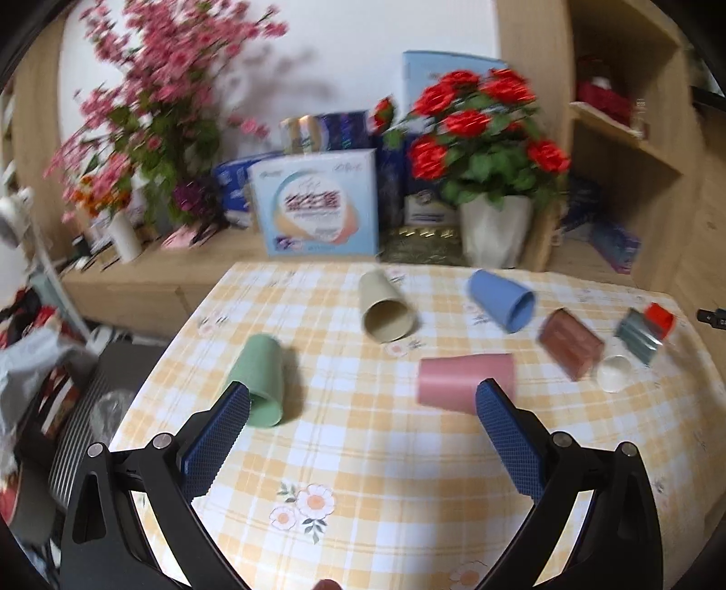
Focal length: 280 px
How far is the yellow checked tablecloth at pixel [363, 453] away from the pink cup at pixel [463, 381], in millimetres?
130 millimeters
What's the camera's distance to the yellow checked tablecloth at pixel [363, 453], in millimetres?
267 millimeters
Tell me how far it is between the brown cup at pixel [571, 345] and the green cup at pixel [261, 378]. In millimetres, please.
396 millimeters
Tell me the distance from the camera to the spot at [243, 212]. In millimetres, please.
829 millimeters
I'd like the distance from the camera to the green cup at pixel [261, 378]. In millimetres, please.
279 millimeters
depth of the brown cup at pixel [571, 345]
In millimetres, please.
300 millimeters
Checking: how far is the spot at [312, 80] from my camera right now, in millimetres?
630 millimeters
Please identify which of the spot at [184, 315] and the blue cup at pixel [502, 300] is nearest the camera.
The blue cup at pixel [502, 300]
